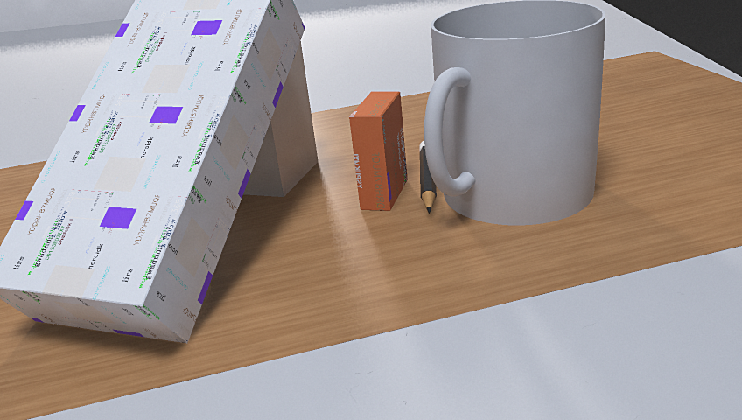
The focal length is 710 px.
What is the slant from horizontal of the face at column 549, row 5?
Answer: 90°
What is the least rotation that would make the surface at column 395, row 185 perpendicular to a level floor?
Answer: 0°
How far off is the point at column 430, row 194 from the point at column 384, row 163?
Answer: 3.7 centimeters
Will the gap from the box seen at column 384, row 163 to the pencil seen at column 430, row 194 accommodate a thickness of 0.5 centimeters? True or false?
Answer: true
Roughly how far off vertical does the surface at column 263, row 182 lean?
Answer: 0°
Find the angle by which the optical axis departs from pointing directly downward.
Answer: 63°
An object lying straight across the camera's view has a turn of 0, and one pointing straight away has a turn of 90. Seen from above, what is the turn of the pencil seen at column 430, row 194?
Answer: 87°
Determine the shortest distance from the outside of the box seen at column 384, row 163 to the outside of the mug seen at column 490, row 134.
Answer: 2.7 centimeters
